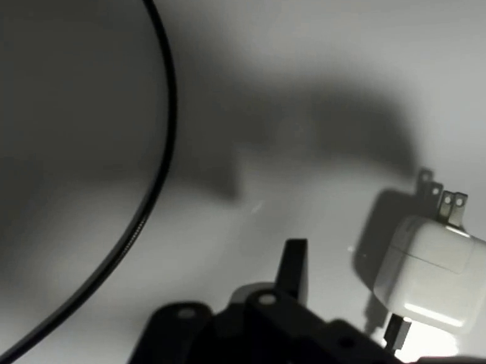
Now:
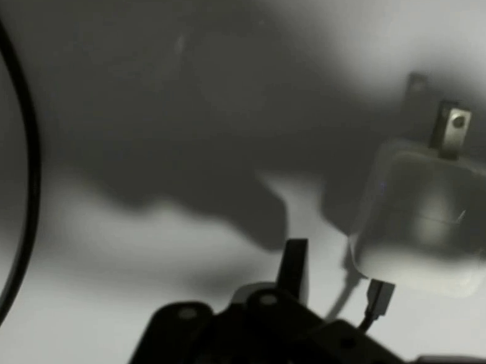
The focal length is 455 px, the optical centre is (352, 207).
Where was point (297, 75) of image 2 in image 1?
[351, 158]
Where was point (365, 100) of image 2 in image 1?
[393, 183]
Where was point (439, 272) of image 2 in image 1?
[440, 308]
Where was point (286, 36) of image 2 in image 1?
[350, 132]
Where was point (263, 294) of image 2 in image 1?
on the gripper
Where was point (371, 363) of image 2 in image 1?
on the gripper
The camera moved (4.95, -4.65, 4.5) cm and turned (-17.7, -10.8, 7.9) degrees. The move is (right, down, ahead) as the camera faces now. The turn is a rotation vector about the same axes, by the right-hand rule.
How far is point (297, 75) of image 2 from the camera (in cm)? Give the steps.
Match in image 1: (351, 158)
Lens distortion: small
Corrected for the turn = (351, 158) rotated by (17.7, 10.8, -7.9) degrees = (424, -2)
Shift in x = 424 − 297 = 127 px
Pixels from centre = 424 − 352 = 72 px
Depth = (focal length × move right − pixels from centre × move ahead) ÷ shift = (455 × 4.95 − 72 × 4.5) ÷ 127 = (2252.25 − 324) ÷ 127 = 1928.25 ÷ 127 = 15.2 cm
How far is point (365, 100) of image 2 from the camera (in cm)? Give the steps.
Match in image 1: (393, 183)
Lens distortion: small
Corrected for the turn = (393, 183) rotated by (17.7, 10.8, -7.9) degrees = (474, 19)
Shift in x = 474 − 365 = 109 px
Pixels from centre = 474 − 352 = 122 px
Depth = (focal length × move right − pixels from centre × move ahead) ÷ shift = (455 × 4.95 − 122 × 4.5) ÷ 109 = (2252.25 − 549) ÷ 109 = 1703.25 ÷ 109 = 15.6 cm
